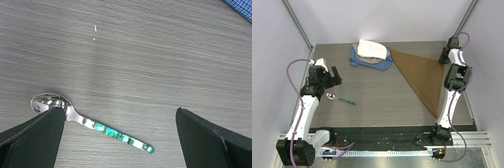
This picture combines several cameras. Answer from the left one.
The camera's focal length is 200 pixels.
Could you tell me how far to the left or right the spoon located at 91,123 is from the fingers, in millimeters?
47 millimeters to the left, roughly.

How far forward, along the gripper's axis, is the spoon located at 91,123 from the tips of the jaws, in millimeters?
I'd say 71 millimeters.

